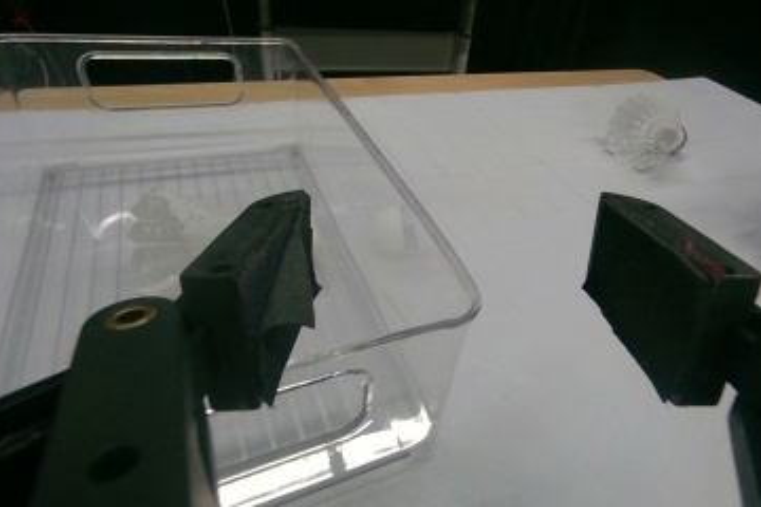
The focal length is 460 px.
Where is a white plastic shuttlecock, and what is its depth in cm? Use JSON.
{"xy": [645, 134], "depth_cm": 41.1}
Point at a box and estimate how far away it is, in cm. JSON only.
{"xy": [146, 132], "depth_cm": 33.5}
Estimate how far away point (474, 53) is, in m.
1.859
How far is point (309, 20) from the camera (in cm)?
152.2
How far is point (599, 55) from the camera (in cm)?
145.0
